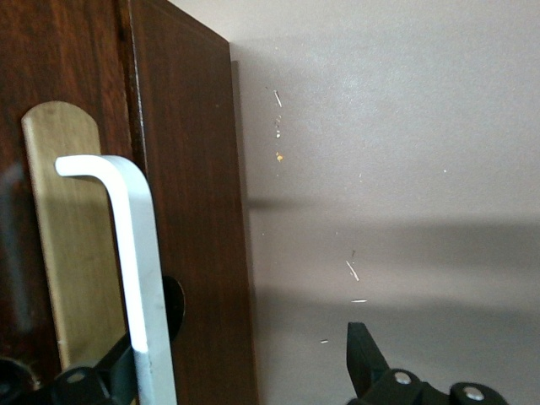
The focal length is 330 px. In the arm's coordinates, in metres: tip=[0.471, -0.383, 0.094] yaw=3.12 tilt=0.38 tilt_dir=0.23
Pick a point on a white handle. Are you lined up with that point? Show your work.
White handle: at (124, 181)
Where the gripper would land: (307, 262)
Error right in the picture ≈ -0.028 m
Error up in the picture ≈ 0.079 m
Picture right, in the arm's axes = (cos(yaw), sin(yaw)) = (cos(3.12), sin(3.12)) = (-1.000, 0.022)
Picture up, in the arm's axes = (-sin(yaw), cos(yaw)) = (-0.022, -1.000)
Move = error right × picture right + error up × picture up = -0.028 × (-1.000, 0.022) + 0.079 × (-0.022, -1.000) = (0.026, -0.080) m
New position = tip + move = (0.471, -0.383) + (0.026, -0.080) = (0.497, -0.463) m
Length of the move = √(0.026² + (-0.080)²) = 0.084 m
Lined up (within 0.02 m)? 0.084 ≥ 0.02, so no
